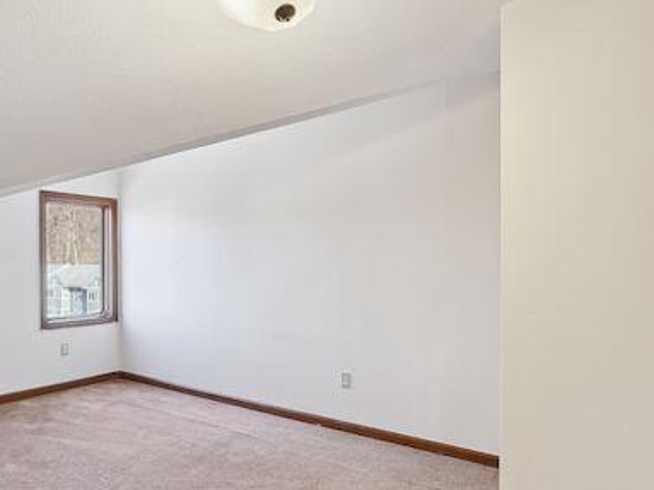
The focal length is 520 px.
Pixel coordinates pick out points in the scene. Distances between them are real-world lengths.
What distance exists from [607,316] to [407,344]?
5.89 feet

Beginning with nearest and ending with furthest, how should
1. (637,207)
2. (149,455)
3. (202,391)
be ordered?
(637,207)
(149,455)
(202,391)

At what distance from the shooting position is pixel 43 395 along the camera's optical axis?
192 inches

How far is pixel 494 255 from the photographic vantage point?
3397 mm

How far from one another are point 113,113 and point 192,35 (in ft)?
1.79

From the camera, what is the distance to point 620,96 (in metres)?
2.05

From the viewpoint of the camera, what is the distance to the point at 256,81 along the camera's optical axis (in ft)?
7.71

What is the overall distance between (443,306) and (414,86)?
1.45m

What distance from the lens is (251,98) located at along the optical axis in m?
2.49

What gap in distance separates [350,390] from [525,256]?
214 centimetres

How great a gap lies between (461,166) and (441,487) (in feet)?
6.53

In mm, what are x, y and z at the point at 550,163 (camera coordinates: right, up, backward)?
(910, 334, -2193)

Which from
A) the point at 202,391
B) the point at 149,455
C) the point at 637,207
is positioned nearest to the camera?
the point at 637,207

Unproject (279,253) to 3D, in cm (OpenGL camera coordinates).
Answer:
(-41, -7, -441)

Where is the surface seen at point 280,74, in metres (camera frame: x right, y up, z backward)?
(-0.21, 0.76, -2.36)

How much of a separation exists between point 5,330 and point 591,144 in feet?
16.0

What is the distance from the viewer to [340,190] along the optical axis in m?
4.08

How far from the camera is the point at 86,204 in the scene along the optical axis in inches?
212

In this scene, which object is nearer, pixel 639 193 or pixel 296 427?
pixel 639 193

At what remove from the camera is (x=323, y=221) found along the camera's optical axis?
4.16 m

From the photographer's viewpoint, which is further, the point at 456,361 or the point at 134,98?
the point at 456,361

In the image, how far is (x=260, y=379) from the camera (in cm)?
450

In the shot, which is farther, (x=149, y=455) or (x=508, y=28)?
(x=149, y=455)
